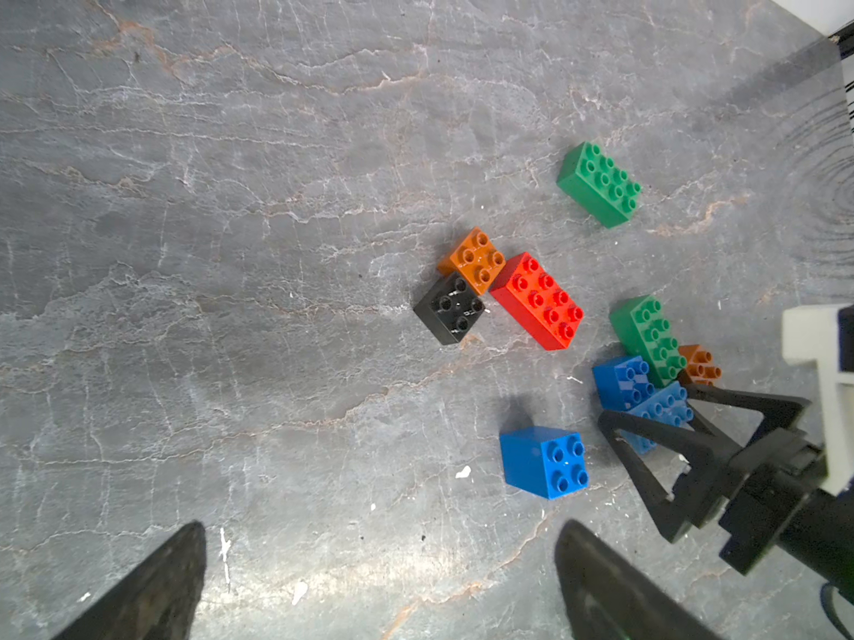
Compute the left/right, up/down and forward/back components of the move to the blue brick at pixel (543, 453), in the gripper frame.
right by 3.9 inches; down by 2.8 inches; forward by 4.0 inches

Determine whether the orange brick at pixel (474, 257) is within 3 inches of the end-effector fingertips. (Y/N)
N

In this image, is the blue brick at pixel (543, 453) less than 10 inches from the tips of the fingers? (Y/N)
Y

